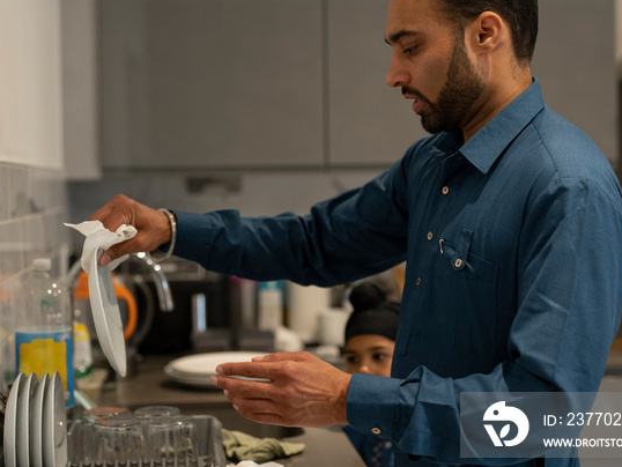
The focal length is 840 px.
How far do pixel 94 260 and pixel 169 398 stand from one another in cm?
89

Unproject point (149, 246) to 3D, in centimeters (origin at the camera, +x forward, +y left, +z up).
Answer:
(143, 28, -2)

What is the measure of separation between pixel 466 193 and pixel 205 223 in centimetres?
51

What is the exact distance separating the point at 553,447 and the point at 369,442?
2.86 ft

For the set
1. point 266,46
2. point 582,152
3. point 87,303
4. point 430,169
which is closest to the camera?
point 582,152

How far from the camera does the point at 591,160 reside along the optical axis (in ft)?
3.48

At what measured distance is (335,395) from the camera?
3.35 feet

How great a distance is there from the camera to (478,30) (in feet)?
3.85

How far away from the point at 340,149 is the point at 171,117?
20.0 inches

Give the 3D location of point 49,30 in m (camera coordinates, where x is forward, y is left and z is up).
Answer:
(2.15, 0.68, 0.52)

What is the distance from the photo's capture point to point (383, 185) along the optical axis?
5.03 feet

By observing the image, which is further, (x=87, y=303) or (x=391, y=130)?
(x=391, y=130)

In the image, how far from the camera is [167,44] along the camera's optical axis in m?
2.43

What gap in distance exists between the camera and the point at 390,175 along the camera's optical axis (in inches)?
60.1

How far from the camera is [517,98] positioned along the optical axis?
46.3 inches

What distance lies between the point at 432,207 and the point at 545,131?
0.65 ft

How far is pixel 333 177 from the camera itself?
2.92m

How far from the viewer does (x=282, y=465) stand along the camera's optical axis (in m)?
1.39

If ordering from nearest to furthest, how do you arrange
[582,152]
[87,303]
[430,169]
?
[582,152], [430,169], [87,303]

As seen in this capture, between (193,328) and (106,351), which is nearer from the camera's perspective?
(106,351)

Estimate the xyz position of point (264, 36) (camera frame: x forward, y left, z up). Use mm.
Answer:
(2475, 138, 580)

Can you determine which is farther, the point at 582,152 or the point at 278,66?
the point at 278,66

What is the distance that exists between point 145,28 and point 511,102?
1.52m
